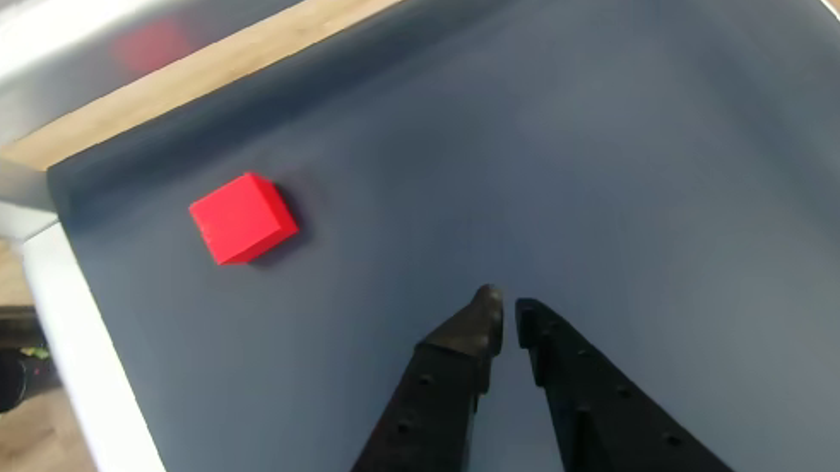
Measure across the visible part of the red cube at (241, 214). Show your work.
Physical size ≈ 3.6 cm
Endpoints: (224, 184), (264, 254)
Size in the image = √((264 - 224)² + (254 - 184)²) = 81 px
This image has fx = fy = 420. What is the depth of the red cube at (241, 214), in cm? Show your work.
Distance = focal length · physical size / size in the image = 420 · 3.6 / 81 = 18.7 cm
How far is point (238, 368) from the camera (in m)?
0.20
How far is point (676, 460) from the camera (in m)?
0.07
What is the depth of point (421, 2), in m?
0.25
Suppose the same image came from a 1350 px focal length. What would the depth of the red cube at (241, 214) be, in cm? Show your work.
Distance = focal length · physical size / size in the image = 1350 · 3.6 / 81 = 60.0 cm
